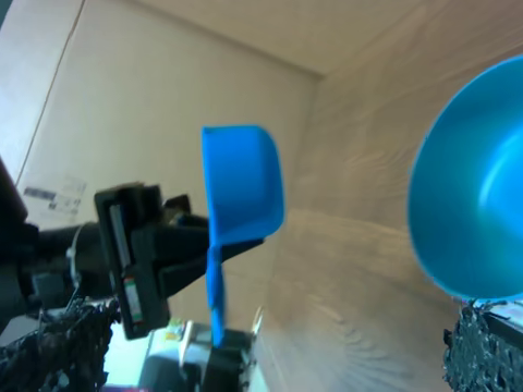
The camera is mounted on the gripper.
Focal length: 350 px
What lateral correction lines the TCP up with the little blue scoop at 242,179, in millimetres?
28mm left to line up with the little blue scoop at 242,179.
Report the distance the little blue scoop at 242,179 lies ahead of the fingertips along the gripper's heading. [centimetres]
I'd say 13.7cm.
